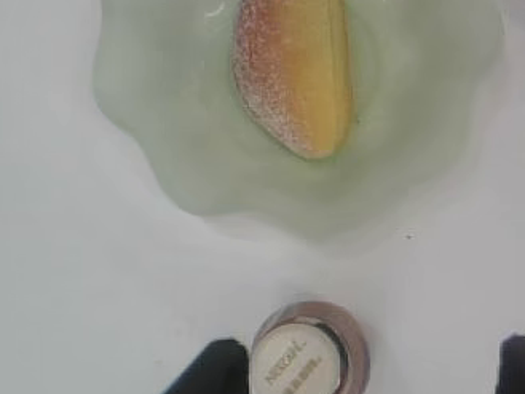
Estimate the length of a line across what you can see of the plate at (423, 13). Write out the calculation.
Physical span ≈ 20.9 cm
Opposite edges: (102, 0), (481, 73)
Span in the image = √((481 − 102)² + (73 − 0)²) = 386 px
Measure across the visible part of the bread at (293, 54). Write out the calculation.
Physical span ≈ 6.1 cm
Opposite edges: (234, 59), (347, 50)
Span in the image = √((347 − 234)² + (59 − 50)²) = 113 px
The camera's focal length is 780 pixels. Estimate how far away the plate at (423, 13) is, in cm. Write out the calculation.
Distance from the camera = focal length × physical span / span in the image = 780 × 20.9 / 386 = 42.2 cm
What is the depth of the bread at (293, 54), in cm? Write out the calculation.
Distance from the camera = focal length × physical span / span in the image = 780 × 6.1 / 113 = 42.1 cm
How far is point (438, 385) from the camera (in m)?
0.439
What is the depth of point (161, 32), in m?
0.449
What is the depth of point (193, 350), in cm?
44.3
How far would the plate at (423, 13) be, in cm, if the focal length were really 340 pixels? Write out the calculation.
Distance from the camera = focal length × physical span / span in the image = 340 × 20.9 / 386 = 18.4 cm
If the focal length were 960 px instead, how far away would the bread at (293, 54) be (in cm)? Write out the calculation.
Distance from the camera = focal length × physical span / span in the image = 960 × 6.1 / 113 = 51.8 cm
